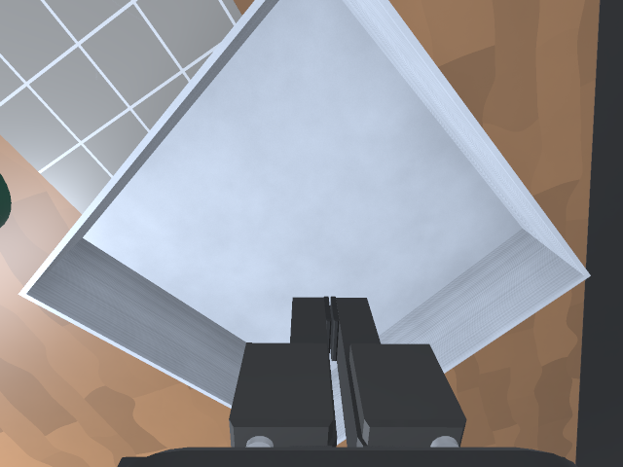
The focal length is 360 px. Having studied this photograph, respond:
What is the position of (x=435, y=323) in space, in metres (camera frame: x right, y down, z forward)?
(0.120, 0.087, 0.353)

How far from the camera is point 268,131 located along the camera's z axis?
0.947ft

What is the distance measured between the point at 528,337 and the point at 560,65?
292mm

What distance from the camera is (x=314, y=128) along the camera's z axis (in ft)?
0.95

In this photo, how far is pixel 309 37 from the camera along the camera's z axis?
0.26 meters

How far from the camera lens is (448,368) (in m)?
0.31

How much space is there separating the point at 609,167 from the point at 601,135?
11.1 centimetres

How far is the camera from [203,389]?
0.999ft

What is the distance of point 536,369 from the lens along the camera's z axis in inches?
17.71

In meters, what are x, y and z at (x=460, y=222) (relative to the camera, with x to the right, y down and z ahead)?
(0.140, -0.010, 0.341)

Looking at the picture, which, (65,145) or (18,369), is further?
(18,369)

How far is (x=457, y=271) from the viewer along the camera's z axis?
367 millimetres

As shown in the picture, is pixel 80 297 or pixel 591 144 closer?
pixel 80 297

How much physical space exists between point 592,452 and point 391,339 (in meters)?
2.05

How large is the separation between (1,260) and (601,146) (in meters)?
1.30

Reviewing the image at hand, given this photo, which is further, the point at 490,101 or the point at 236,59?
the point at 490,101

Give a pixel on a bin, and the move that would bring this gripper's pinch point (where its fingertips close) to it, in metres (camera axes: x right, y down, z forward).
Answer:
(307,206), offset (-0.010, -0.053, 0.193)

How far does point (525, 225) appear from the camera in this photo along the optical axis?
1.064 feet
